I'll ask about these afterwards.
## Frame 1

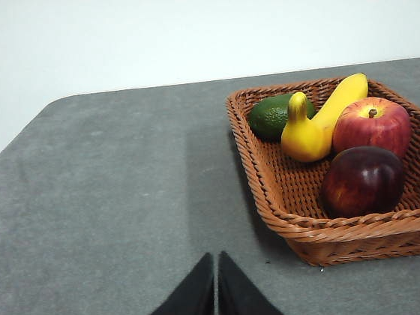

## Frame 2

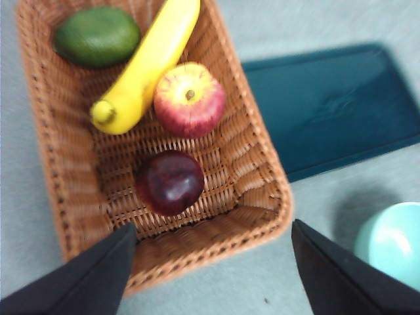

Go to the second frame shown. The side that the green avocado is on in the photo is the left.
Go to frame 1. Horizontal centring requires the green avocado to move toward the left.
